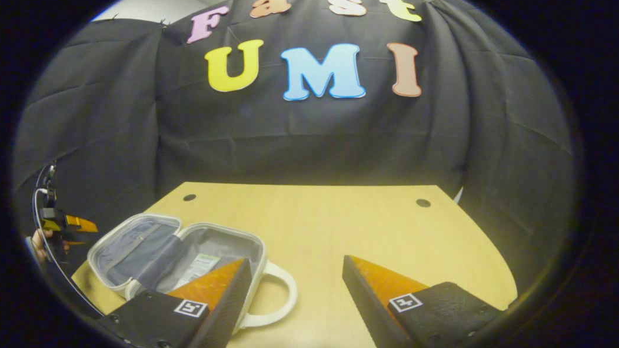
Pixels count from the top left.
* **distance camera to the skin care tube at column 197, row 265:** 30 cm.
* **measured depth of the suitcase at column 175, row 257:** 27 cm.
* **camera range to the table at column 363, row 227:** 48 cm.
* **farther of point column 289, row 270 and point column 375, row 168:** Point column 375, row 168.
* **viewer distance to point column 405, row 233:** 45 cm.
